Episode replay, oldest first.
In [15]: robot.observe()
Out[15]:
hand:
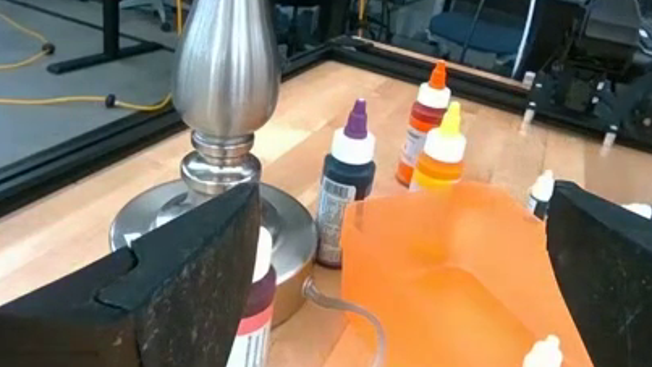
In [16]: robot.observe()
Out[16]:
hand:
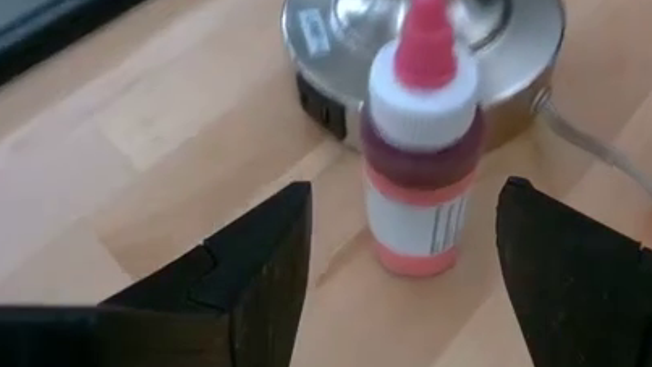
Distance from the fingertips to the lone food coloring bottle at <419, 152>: 1.2 inches.
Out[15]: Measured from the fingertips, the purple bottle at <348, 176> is 9.2 inches away.
